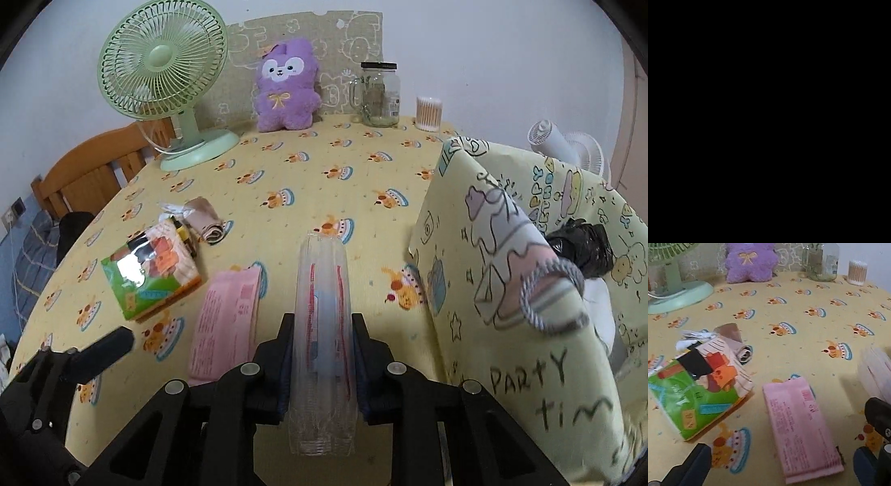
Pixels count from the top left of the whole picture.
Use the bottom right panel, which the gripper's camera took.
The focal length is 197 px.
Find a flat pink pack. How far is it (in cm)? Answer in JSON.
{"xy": [799, 424], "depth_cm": 14.2}
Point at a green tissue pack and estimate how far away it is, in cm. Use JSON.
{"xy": [700, 389], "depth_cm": 13.2}
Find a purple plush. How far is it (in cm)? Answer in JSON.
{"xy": [751, 249], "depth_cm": 38.8}
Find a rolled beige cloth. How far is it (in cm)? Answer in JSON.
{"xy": [735, 338], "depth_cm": 20.4}
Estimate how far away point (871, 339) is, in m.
0.249
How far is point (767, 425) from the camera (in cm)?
15.3
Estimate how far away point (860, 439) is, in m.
0.142
